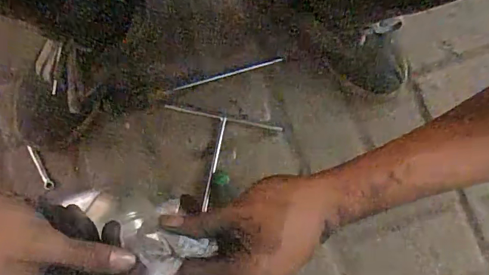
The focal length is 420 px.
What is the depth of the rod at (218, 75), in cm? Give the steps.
Opposite edges: (165, 92), (284, 58)
Actual size across the view ≈ 19.7 cm
Size in pixels = sqrt((284 - 165)^2 + (92 - 58)^2) = 124 px
Depth = focal length * actual size / size in pixels = 420 * 19.7 / 124 = 66.7 cm
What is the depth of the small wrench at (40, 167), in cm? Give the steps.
Opposite edges: (28, 145), (51, 189)
Actual size across the view ≈ 7.4 cm
Size in pixels = sqrt((51 - 28)^2 + (189 - 145)^2) = 50 px
Depth = focal length * actual size / size in pixels = 420 * 7.4 / 50 = 62.2 cm
